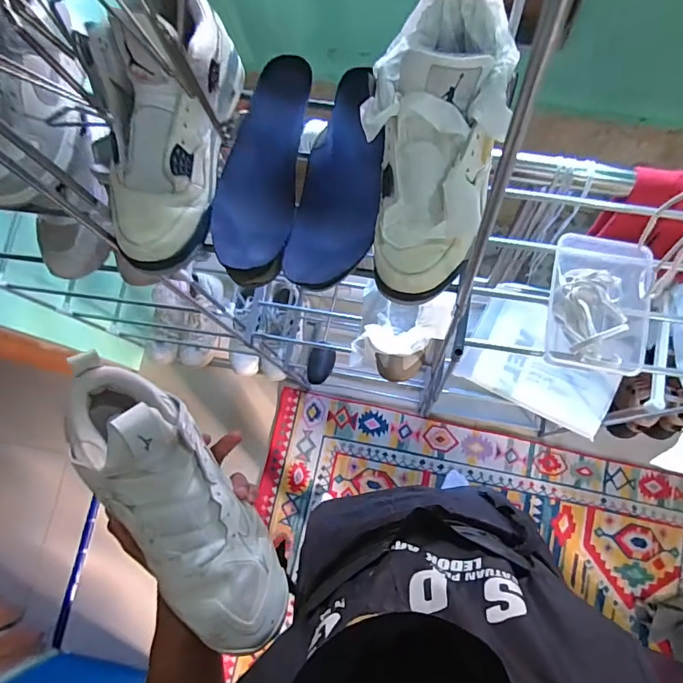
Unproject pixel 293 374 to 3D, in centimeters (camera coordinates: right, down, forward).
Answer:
(-14.0, 11.5, 141.5)

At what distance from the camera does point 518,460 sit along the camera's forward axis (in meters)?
1.416

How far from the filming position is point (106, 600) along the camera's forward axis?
171.3 cm

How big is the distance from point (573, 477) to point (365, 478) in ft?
2.319

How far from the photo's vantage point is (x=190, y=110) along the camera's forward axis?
0.488 metres

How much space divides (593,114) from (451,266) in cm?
189.6

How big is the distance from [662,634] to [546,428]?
726 mm

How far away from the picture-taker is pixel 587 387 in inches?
38.20

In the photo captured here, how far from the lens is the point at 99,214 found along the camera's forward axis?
550 millimetres

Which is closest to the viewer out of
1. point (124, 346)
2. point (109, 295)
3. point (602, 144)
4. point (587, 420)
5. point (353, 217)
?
point (353, 217)

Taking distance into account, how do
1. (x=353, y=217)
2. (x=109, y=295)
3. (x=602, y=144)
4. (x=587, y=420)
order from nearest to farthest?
(x=353, y=217) → (x=587, y=420) → (x=109, y=295) → (x=602, y=144)

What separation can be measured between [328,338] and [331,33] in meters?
1.176

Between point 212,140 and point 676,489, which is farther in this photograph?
point 676,489

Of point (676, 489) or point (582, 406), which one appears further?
point (676, 489)

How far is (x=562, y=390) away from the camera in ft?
3.221

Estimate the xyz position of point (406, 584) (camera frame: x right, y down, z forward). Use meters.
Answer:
(0.048, 0.180, 0.306)

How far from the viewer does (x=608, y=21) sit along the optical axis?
160.0 cm

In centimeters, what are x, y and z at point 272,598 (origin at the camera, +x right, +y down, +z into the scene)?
(-6.3, 24.5, 40.5)

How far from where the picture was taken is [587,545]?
131.4 cm

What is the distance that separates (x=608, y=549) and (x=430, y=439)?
69.0 centimetres

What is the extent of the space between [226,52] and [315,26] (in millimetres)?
1432

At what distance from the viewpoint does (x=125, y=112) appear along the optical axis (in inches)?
20.26
